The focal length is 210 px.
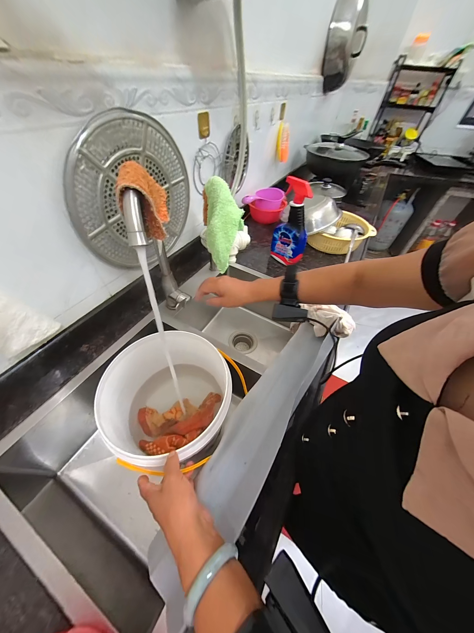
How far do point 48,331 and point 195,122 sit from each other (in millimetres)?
648

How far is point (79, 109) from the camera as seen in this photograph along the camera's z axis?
356 mm

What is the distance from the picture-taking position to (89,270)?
0.50m

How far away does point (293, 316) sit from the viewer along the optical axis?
417mm

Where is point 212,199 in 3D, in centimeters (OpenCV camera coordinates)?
(-5.7, -27.4, 48.7)

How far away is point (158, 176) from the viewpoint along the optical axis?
0.53m

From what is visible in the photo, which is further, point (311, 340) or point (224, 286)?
point (311, 340)

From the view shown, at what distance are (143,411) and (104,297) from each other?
31.9 centimetres

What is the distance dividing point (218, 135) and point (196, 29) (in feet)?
0.71

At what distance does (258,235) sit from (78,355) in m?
0.79

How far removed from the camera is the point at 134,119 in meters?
0.42

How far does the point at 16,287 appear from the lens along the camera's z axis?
1.282ft

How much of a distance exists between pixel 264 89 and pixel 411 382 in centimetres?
115.4

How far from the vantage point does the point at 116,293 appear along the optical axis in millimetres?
575

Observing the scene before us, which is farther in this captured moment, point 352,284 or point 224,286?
point 224,286

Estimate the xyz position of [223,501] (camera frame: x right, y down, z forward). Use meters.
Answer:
(-0.022, 0.294, 0.331)

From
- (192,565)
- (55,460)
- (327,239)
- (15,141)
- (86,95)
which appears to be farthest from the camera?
(327,239)

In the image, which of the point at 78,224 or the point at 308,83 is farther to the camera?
the point at 308,83

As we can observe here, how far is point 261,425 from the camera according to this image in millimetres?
425

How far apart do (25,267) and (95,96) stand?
33.8 cm

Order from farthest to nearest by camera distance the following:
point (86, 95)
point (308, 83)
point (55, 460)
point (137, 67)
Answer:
point (308, 83)
point (55, 460)
point (137, 67)
point (86, 95)

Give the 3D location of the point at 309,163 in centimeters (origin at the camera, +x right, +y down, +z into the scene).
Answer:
(46.8, -98.3, 133.8)

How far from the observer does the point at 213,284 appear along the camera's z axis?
1.509 feet
